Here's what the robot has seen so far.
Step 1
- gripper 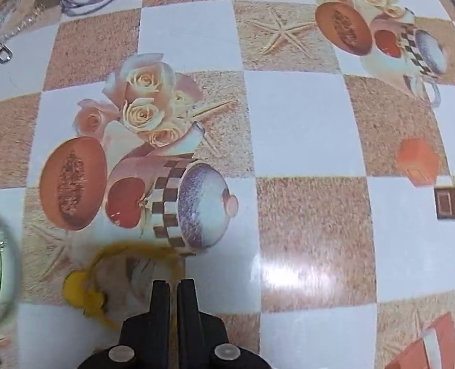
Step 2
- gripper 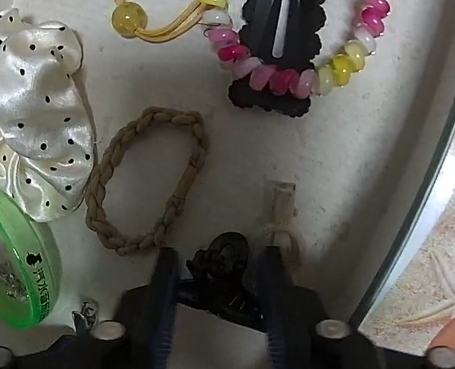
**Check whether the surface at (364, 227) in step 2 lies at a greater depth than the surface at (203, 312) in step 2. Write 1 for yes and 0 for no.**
0

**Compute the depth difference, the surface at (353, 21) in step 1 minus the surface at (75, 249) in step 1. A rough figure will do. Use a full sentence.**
Compared with the surface at (75, 249) in step 1, the surface at (353, 21) in step 1 is farther from the lens by 51 millimetres.

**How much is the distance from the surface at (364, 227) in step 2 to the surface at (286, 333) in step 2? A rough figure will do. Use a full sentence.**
Between the surface at (364, 227) in step 2 and the surface at (286, 333) in step 2, the distance is 57 millimetres.

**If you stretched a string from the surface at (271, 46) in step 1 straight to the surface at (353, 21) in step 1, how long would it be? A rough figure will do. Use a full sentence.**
In the real scene, the surface at (271, 46) in step 1 and the surface at (353, 21) in step 1 are separated by 73 millimetres, point to point.

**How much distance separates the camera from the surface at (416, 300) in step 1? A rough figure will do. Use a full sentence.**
The estimated depth of the surface at (416, 300) in step 1 from the camera is 144 millimetres.

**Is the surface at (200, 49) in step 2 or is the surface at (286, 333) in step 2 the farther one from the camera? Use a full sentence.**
Between the surface at (200, 49) in step 2 and the surface at (286, 333) in step 2, the one lying at greater depth is the surface at (200, 49) in step 2.

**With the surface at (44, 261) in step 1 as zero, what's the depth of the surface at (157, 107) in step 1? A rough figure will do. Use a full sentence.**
Subtracting the depth of the surface at (44, 261) in step 1 from that of the surface at (157, 107) in step 1 gives 28 millimetres.

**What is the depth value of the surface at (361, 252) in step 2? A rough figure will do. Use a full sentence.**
The camera sees the surface at (361, 252) in step 2 at a depth of 124 millimetres.

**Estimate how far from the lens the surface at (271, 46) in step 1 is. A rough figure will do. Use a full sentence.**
The photo places the surface at (271, 46) in step 1 at a depth of 188 millimetres.

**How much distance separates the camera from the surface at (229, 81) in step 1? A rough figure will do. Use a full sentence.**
The distance between the lens and the surface at (229, 81) in step 1 is 179 millimetres.

